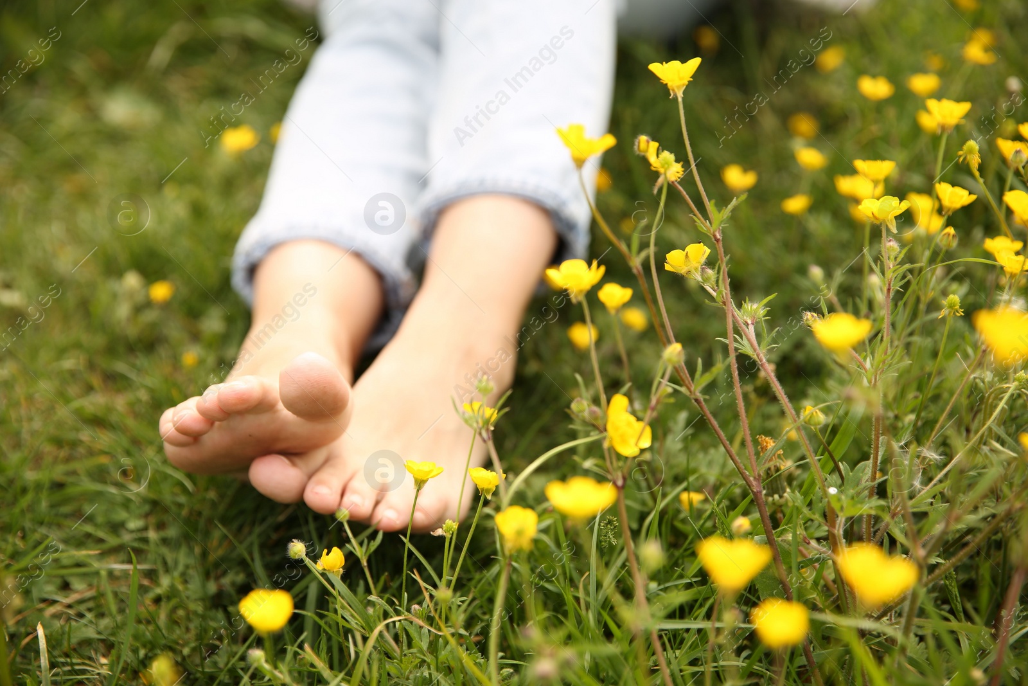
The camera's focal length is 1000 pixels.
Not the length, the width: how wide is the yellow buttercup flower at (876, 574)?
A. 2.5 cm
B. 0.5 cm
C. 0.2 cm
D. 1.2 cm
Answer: A
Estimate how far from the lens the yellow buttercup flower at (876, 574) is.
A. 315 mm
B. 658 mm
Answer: A
